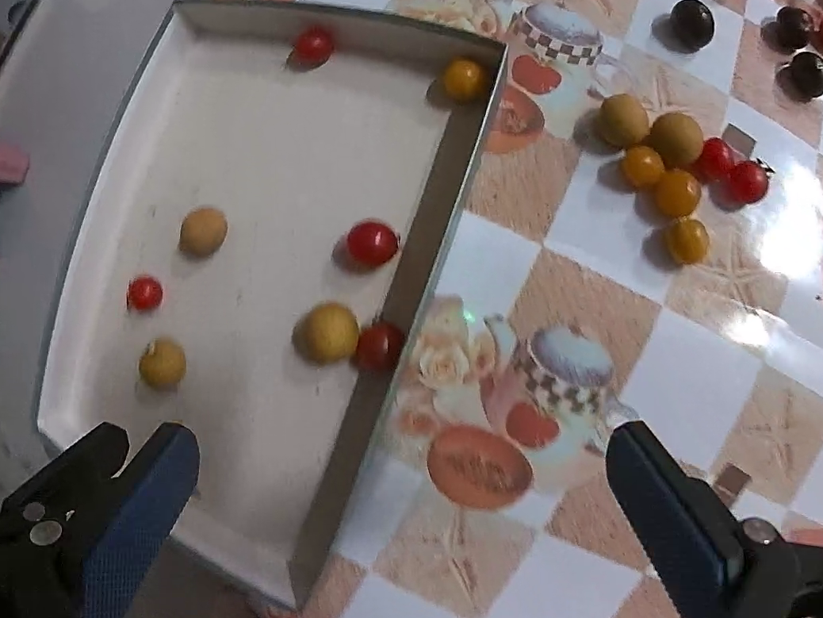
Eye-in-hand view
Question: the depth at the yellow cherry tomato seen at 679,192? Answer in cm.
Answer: roughly 19.8 centimeters

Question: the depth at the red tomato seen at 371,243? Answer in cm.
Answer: roughly 21.9 centimeters

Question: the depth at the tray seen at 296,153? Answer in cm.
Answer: roughly 25.2 centimeters

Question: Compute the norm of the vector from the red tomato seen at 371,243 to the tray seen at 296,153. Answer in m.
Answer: roughly 0.076 meters

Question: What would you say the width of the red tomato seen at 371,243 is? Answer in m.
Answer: roughly 0.022 meters

